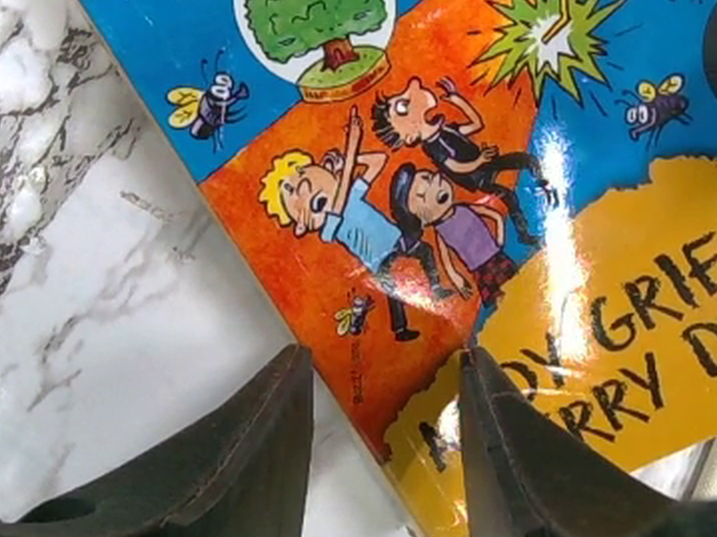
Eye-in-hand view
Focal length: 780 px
How far from the camera would you say pixel [390, 518] is? 7.1 inches
Estimate depth: pixel [312, 118]. 5.4 inches
hey which is further back, pixel [198, 404] or pixel [594, 502] Pixel [198, 404]
What distance separates pixel [90, 102] from the camera? 5.8 inches
Along the viewing direction, how far away is pixel [72, 174]? 5.9 inches
What distance is pixel [670, 452] from the camera at? 5.9 inches
